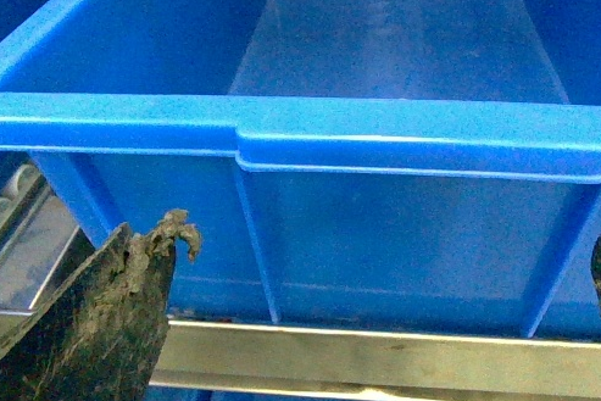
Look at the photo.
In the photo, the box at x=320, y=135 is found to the left of the gripper.
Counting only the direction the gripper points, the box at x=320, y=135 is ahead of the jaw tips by 5.3 centimeters.
